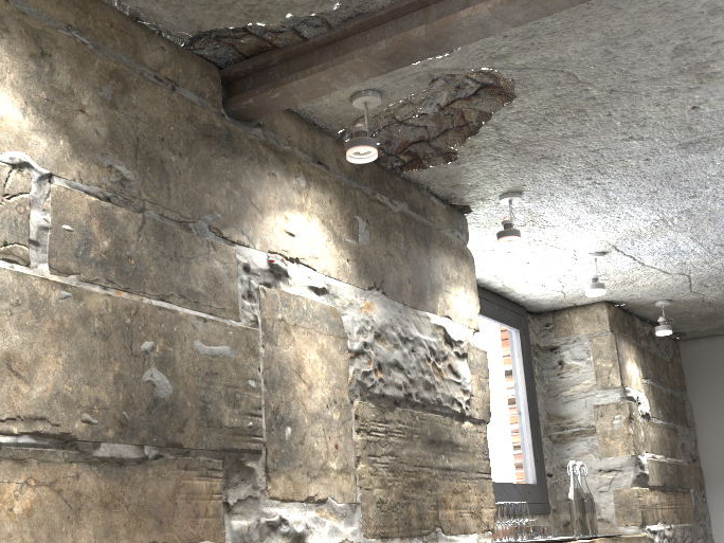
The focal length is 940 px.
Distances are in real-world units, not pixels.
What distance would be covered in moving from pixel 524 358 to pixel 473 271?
1.41m

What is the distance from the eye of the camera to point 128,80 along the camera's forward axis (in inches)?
71.3

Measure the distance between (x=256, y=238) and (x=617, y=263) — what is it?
2248mm

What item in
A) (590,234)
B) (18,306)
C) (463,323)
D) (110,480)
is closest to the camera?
(18,306)

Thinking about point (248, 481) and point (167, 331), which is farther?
point (248, 481)

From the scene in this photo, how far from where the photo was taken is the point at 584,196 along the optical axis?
10.2 feet

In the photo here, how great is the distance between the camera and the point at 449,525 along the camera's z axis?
103 inches

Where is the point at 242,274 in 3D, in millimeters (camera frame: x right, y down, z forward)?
(-259, 7, 2025)

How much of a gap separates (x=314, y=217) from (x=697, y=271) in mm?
2397

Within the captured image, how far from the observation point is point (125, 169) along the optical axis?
175cm

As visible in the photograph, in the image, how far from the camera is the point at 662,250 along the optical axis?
379 cm

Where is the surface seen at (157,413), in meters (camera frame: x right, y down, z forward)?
(-0.37, 0.26, 1.68)

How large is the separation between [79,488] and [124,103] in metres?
0.74

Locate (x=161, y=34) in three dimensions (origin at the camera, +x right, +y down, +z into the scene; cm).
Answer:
(-42, -50, 195)

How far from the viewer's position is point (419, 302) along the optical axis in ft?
9.01

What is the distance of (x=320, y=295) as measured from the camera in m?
2.28

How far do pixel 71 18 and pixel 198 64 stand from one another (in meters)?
0.37

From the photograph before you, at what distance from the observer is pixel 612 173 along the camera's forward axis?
2931mm

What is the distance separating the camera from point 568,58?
220 cm

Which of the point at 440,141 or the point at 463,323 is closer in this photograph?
the point at 440,141

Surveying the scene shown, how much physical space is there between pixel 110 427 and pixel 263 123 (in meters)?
0.90

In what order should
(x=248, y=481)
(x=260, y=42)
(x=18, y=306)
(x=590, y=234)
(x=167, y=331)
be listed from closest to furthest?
(x=18, y=306) → (x=167, y=331) → (x=248, y=481) → (x=260, y=42) → (x=590, y=234)
